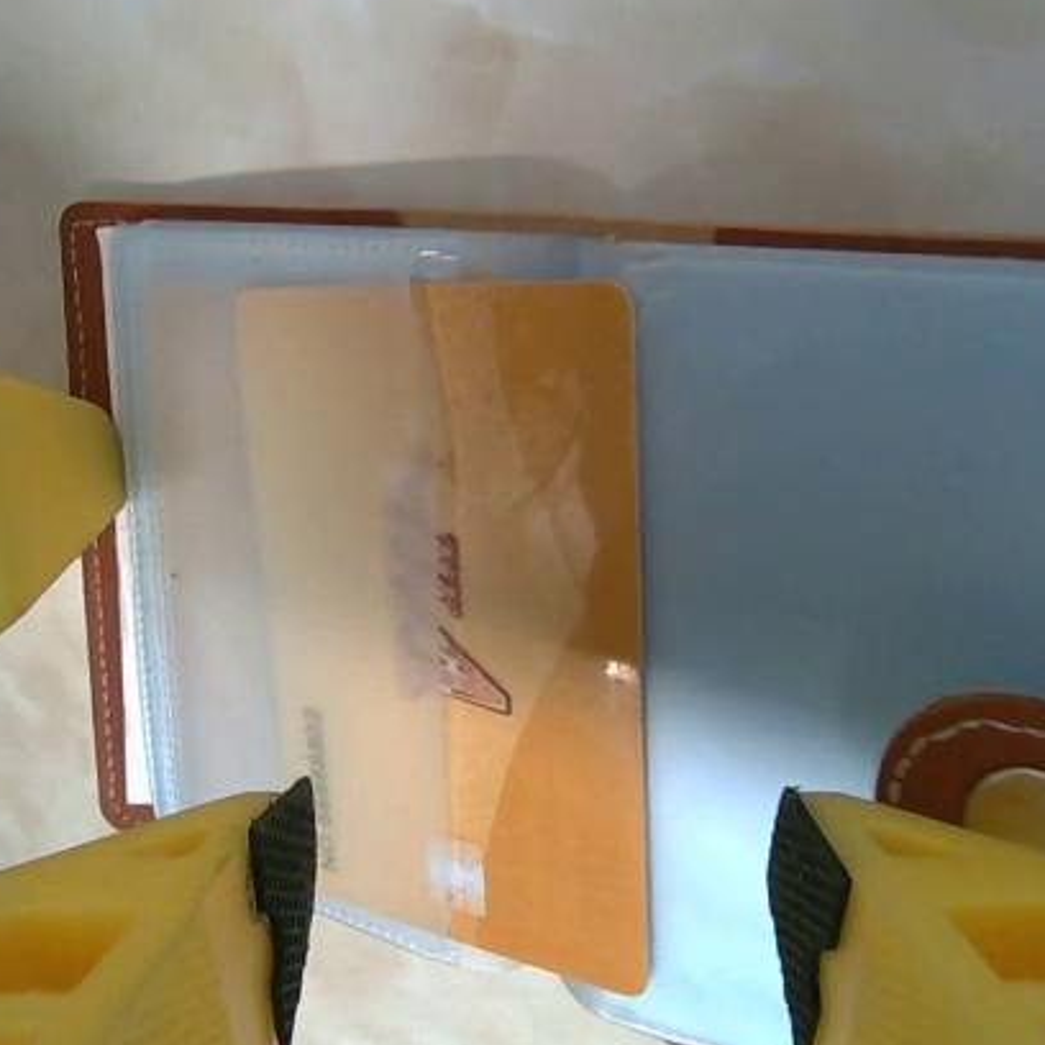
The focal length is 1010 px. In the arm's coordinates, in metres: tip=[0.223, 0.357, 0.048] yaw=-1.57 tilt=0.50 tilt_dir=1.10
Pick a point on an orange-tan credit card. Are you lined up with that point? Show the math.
Orange-tan credit card: at (508, 605)
Going straight down, the gripper lands at: (635, 724)
Offset right in the image: about -0.016 m
Offset up in the image: about 0.012 m
Image right, in the arm's axes = (cos(yaw), sin(yaw)) = (cos(-1.57), sin(-1.57)) = (0.001, -1.000)
Image up, in the arm's axes = (-sin(yaw), cos(yaw)) = (1.000, 0.001)
Move = offset right * image right + offset up * image up = -0.016 * (0.001, -1.000) + 0.012 * (1.000, 0.001) = (0.012, 0.016) m
Target = tip + move = (0.223, 0.357) + (0.012, 0.016) = (0.235, 0.373) m
Distance to move = sqrt(0.012^2 + 0.016^2) = 0.02000 m
Lined up (within 0.02 m)? 0.02000 >= 0.02, so no
